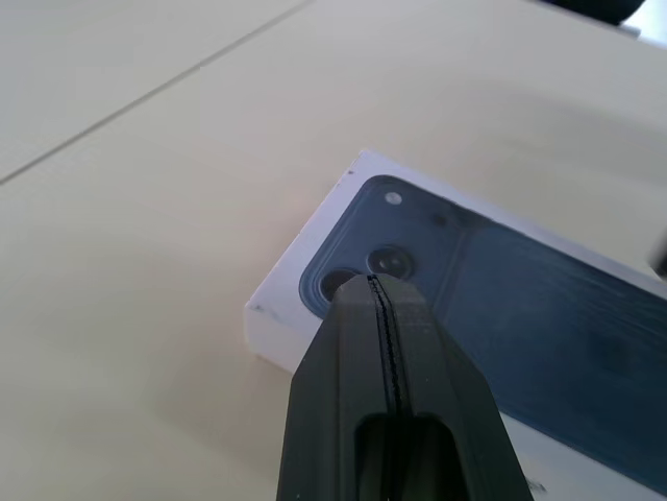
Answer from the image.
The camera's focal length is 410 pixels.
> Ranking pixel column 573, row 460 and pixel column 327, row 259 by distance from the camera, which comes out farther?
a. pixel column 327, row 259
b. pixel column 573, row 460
a. pixel column 327, row 259
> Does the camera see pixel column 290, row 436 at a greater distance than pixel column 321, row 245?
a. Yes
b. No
b. No
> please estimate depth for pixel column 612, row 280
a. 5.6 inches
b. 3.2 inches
a. 5.6 inches
